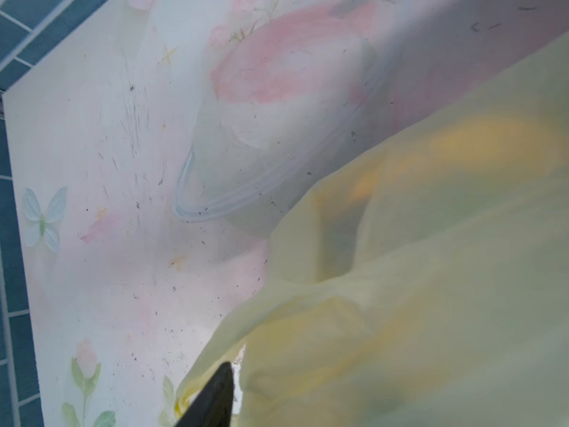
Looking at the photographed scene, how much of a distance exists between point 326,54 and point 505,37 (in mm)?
133

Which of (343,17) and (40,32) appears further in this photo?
(40,32)

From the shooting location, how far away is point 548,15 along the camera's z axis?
0.529ft

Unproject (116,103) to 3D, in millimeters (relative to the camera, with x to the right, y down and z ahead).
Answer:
(-215, -133, 327)

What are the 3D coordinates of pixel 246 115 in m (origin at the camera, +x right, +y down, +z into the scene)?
(-0.038, -0.092, 0.250)

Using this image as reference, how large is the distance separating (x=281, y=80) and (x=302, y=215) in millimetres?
125

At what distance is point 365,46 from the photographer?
0.208 meters

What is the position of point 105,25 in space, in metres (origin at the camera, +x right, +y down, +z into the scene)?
(-0.239, -0.236, 0.347)

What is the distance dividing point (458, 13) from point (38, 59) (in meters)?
0.560

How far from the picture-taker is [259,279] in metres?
0.231

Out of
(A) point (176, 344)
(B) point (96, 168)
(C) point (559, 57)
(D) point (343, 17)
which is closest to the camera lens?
(C) point (559, 57)

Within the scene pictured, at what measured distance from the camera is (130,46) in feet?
1.063

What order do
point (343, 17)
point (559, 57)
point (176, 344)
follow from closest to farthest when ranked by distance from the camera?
point (559, 57) < point (343, 17) < point (176, 344)

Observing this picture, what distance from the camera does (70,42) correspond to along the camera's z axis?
0.375 m

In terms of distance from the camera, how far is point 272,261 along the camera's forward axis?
227 millimetres

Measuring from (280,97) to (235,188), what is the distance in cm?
9.4

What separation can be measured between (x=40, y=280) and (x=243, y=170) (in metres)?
0.359

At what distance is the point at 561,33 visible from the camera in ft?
0.517

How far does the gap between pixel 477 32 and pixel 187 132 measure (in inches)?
10.87

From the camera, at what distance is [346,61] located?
0.700ft

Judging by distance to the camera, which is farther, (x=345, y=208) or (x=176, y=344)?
(x=176, y=344)

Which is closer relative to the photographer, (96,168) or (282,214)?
(282,214)

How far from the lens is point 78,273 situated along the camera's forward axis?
1.096 feet
